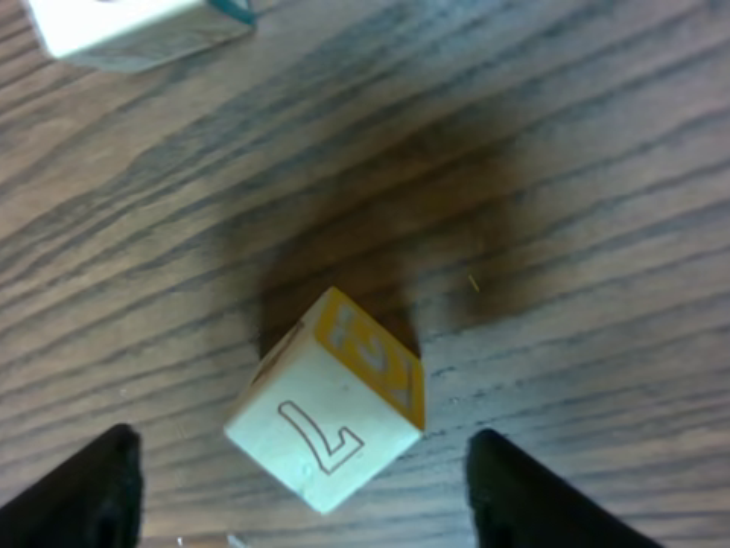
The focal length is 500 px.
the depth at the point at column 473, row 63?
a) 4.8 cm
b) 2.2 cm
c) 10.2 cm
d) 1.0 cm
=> c)
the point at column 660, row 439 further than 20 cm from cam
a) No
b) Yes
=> a)
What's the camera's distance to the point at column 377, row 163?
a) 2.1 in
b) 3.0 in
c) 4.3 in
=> c)
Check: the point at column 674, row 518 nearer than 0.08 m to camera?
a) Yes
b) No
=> b)
